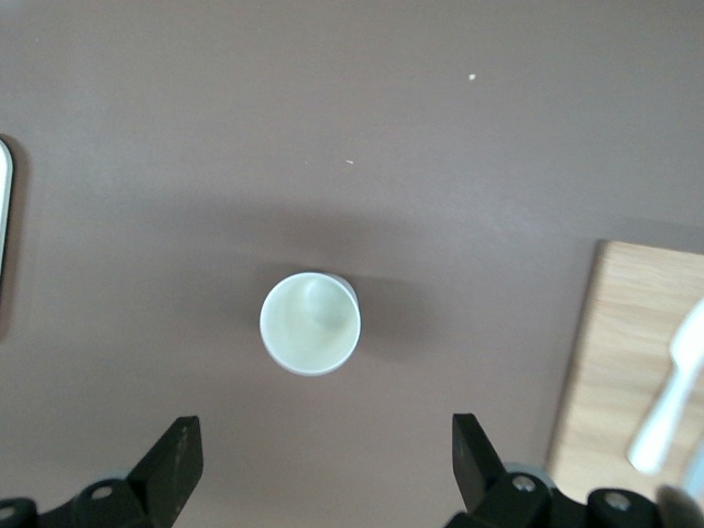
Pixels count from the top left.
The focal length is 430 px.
TCP advance needed to reach the pale utensil near column 671, row 408 = 183 millimetres
the pale utensil near column 671, row 408 lateral displacement from the gripper axis = right: 282 millimetres
